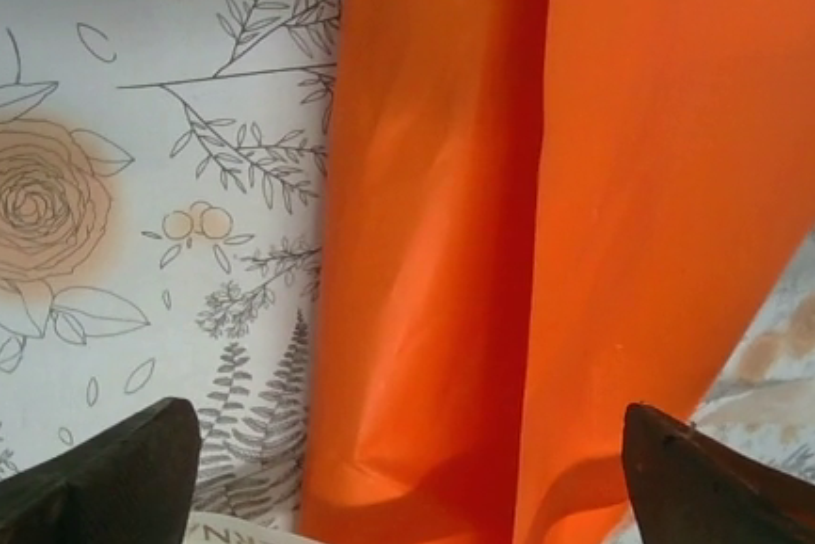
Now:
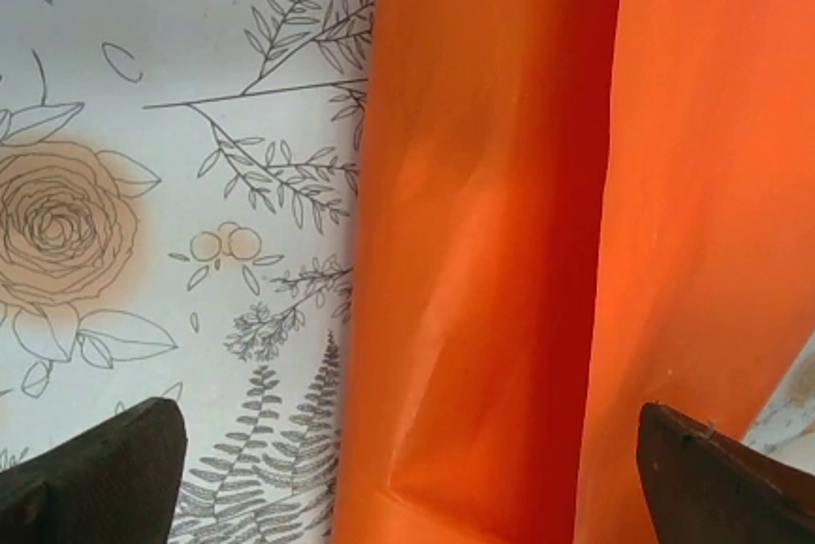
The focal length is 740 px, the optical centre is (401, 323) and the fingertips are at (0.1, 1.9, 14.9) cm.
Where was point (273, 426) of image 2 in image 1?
[244, 402]
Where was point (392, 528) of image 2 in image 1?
[358, 501]
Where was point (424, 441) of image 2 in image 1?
[390, 416]
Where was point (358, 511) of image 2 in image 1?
[326, 485]
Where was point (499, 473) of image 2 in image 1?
[458, 444]
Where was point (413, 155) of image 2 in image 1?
[379, 138]
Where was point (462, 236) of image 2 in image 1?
[426, 217]
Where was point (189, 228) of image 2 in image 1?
[161, 207]
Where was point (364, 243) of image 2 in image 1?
[332, 224]
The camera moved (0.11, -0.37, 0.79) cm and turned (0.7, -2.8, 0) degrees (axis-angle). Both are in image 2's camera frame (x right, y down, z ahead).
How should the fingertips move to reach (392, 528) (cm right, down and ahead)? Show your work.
Same point in image 1: (358, 501)
Lens distortion: small
With the camera's turn undone = (358, 501) rotated by (-0.7, 2.8, 0) degrees = (394, 510)
Shift in y = 510 - 528 = -18 px
Pixels from centre = 510 - 323 = 187 px
Depth = (focal length * move down - pixels from centre * move ahead) / shift = (740 * (-0.37) - 187 * 0.79) / (-18) = (-273.8 - 147.73) / (-18) = -421.53 / (-18) = 23.4 cm
Right of the camera = (x - centre x) * depth / focal length = (392 - 401) * 23.4 / 740 = -0.3 cm
Down from the camera = (y - centre y) * depth / focal length = (528 - 323) * 23.4 / 740 = 6.5 cm
Offset = (right, down, depth) - fingertips = (-0.3, 6.5, 23.4) - (0.1, 1.9, 14.9) = (-0.4, 4.6, 8.5) cm
Between the fingers? no
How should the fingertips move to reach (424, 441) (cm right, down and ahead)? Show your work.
Same point in image 1: (390, 416)
Lens distortion: small
With the camera's turn undone = (390, 416) rotated by (-0.7, 2.8, 0) degrees = (426, 425)
Shift in y = 425 - 441 = -16 px
Pixels from centre = 425 - 323 = 102 px
Depth = (focal length * move down - pixels from centre * move ahead) / shift = (740 * (-0.37) - 102 * 0.79) / (-16) = (-273.8 - 80.58) / (-16) = -354.38 / (-16) = 22.1 cm
Right of the camera = (x - centre x) * depth / focal length = (424 - 401) * 22.1 / 740 = 0.7 cm
Down from the camera = (y - centre y) * depth / focal length = (441 - 323) * 22.1 / 740 = 3.5 cm
Offset = (right, down, depth) - fingertips = (0.7, 3.5, 22.1) - (0.1, 1.9, 14.9) = (0.6, 1.6, 7.2) cm
Between the fingers? no
